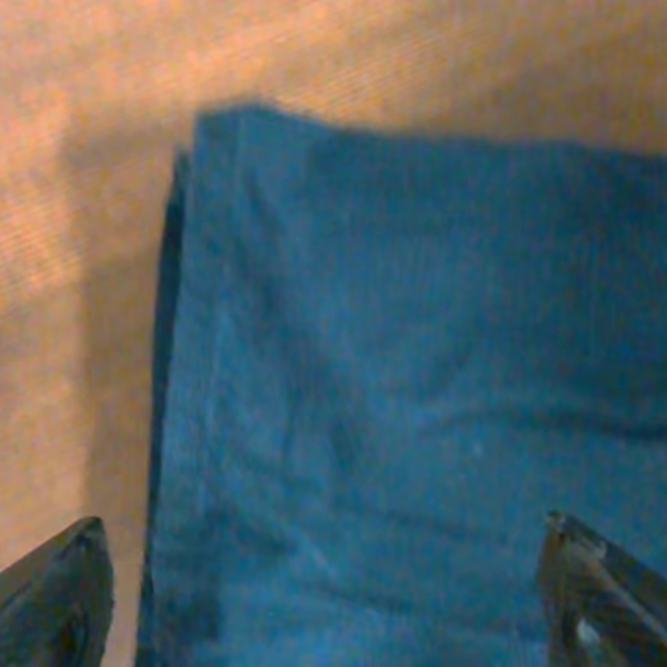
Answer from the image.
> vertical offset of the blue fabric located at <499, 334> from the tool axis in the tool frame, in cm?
It's 2.7 centimetres down.
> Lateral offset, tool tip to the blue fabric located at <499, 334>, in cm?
6.4 centimetres to the right.
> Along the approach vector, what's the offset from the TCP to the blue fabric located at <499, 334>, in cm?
13.1 centimetres from the fingertips.
